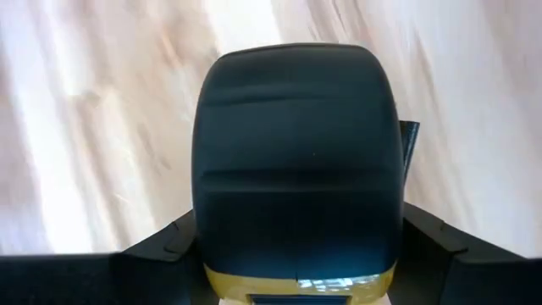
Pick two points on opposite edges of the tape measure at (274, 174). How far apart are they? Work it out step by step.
True size ~ 5.0 cm
Endpoints: (191, 174), (404, 174)
Apparent size = 404 - 191 = 213 px
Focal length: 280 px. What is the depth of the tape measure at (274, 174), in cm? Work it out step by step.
Depth = focal length * true size / apparent size = 280 * 5.0 / 213 = 6.6 cm
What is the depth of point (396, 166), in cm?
6.4
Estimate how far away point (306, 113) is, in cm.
6.4
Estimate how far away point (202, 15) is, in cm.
20.4
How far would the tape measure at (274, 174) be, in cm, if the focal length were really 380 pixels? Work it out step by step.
Depth = focal length * true size / apparent size = 380 * 5.0 / 213 = 8.9 cm
